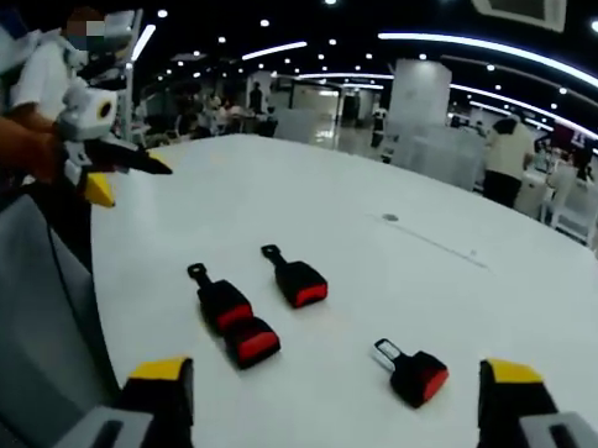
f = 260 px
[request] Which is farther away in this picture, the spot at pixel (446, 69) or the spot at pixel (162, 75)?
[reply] The spot at pixel (162, 75).
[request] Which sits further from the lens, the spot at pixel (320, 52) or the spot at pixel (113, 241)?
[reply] The spot at pixel (320, 52).
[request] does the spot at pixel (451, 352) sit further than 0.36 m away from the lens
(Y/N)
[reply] N.
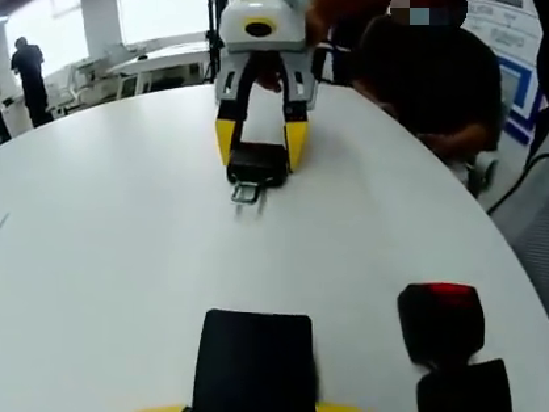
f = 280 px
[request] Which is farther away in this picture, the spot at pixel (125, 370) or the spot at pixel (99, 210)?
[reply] The spot at pixel (99, 210).
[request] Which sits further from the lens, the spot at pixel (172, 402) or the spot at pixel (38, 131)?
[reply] The spot at pixel (38, 131).
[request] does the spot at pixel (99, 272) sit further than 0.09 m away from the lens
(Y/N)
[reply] Y.
